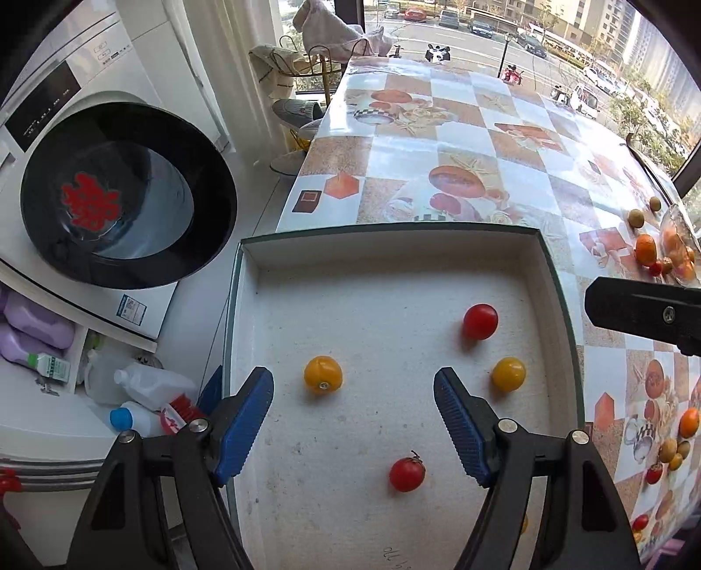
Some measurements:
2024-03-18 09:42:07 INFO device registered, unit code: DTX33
What's the length of the vector from the red tomato seen at column 406, row 474 to the spot at column 208, row 169? (Unit: centimeters)
About 46.2cm
Distance of the spot at column 270, row 86 relative to the spot at column 164, row 140? (Unit: centimeters)
About 54.0cm
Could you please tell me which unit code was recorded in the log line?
The unit code recorded is DTX33.
How far does the spot at column 235, row 97 lie from the point of view of this shot? (Unit: centimeters)
About 68.1cm
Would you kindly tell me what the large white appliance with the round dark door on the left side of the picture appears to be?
It appears to be a front-loading washing machine.
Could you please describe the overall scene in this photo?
A gripper with blue pads is positioned over a shallow white tray holding a few small red and yellow tomatoes, on a table with a checked, food-patterned cover. To the left is a white front-loading machine with a round dark door, with plastic bottles below it. Through the window at the top, a street with parked vehicles and buildings can be seen.
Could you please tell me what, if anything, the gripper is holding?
The gripper isn't holding anything; its jaws are open.
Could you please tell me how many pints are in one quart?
Two pints.
Tell me by how much the spot at column 274, row 198 is farther from the camera than the spot at column 270, row 86. (Unit: centimeters)
About 35.0cm
